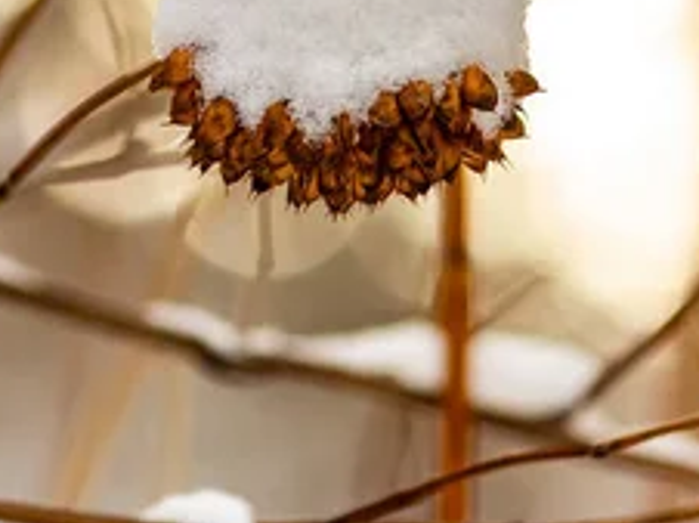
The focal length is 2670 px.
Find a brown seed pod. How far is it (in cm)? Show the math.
Location: (351, 143)
Edges: (168, 116), (521, 134)
Apparent span = sqrt((521 - 168)^2 + (134 - 116)^2) = 353 px
Physical span: about 3.8 cm
Distance from the camera = focal length * physical span / apparent span = 2670 * 3.8 / 353 = 28.7 cm
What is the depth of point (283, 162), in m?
0.288
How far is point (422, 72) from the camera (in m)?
0.286
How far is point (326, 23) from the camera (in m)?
0.291
